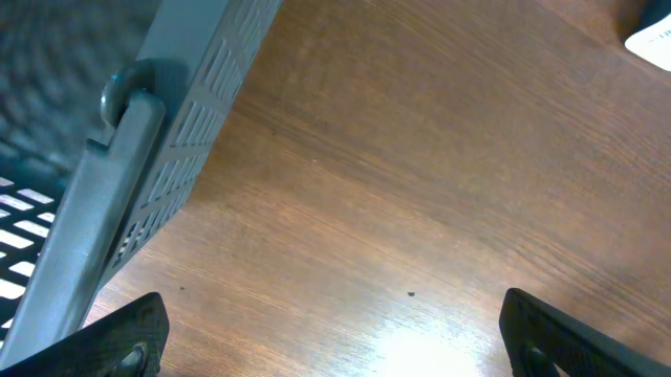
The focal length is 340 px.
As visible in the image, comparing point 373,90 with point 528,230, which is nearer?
point 373,90

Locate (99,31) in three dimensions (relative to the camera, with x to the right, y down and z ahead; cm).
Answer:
(-23.4, -15.5, 33.1)

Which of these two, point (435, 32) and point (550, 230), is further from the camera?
point (550, 230)

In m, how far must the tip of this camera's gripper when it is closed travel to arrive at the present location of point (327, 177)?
0.288

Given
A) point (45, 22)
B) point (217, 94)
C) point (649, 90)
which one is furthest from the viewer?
point (649, 90)

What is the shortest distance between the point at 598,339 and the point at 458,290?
14.67 inches

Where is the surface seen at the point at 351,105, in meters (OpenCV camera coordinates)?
(0.016, -0.092, 0.374)

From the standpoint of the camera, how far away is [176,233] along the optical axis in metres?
0.367

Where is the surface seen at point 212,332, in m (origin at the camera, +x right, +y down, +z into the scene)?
(-0.142, 0.163, 0.383)

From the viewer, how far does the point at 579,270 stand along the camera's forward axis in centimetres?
42.9

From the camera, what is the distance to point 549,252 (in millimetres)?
421

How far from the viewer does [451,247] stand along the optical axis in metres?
0.405

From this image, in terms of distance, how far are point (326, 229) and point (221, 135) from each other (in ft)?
0.503

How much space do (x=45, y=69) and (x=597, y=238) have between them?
0.648 m

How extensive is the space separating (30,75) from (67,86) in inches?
1.33

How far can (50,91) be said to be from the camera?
0.333 meters

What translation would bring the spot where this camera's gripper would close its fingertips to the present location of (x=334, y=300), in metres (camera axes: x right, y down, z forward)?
(-0.002, 0.095, 0.300)

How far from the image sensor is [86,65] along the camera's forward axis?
0.333 m

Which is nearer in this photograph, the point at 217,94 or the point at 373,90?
the point at 217,94

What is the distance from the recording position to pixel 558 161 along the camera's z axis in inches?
16.12

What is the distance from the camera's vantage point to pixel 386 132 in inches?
15.04

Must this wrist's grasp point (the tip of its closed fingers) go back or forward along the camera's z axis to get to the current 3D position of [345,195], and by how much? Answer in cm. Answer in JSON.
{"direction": "forward", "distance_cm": 28.9}

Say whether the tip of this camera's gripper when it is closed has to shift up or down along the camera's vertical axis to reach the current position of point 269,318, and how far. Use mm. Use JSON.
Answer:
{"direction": "down", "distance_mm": 115}

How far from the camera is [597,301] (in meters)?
0.436

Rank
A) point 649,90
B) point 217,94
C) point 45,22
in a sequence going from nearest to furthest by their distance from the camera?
point 217,94
point 45,22
point 649,90

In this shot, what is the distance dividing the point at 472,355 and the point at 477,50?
1.210ft

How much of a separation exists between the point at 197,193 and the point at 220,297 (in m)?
0.120
